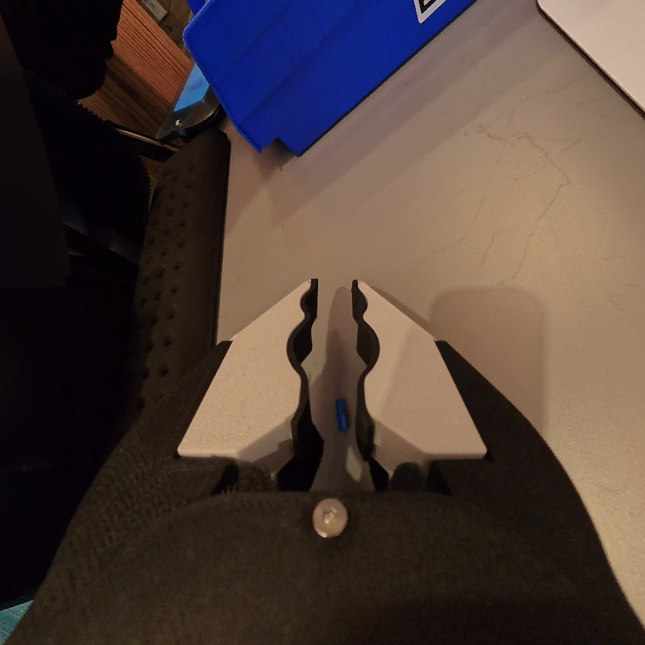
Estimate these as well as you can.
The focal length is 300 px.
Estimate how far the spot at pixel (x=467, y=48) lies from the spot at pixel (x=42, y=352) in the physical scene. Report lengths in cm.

34.0 cm

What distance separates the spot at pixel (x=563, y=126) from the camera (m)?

0.138 m

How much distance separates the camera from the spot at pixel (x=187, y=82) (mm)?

348 mm

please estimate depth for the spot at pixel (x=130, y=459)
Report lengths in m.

0.064 m

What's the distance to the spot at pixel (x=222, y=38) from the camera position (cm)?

15.7 cm

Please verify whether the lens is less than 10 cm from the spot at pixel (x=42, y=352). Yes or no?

no

